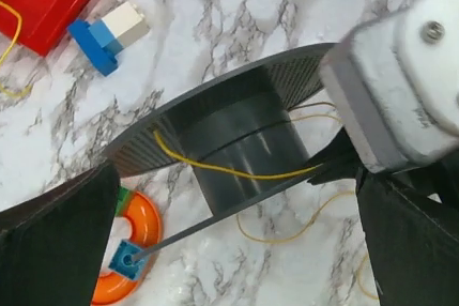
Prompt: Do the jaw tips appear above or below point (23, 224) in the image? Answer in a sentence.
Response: The jaw tips appear above point (23, 224) in the image.

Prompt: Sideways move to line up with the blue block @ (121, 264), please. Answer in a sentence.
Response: To line the gripper up with the blue block @ (121, 264), it needs to move 12.9 centimeters left.

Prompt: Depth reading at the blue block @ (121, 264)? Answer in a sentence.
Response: From where the picture was taken, the blue block @ (121, 264) is about 42.6 centimeters away.

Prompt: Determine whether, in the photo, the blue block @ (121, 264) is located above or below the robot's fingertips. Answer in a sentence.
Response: In the photo, the blue block @ (121, 264) is below the robot's fingertips.

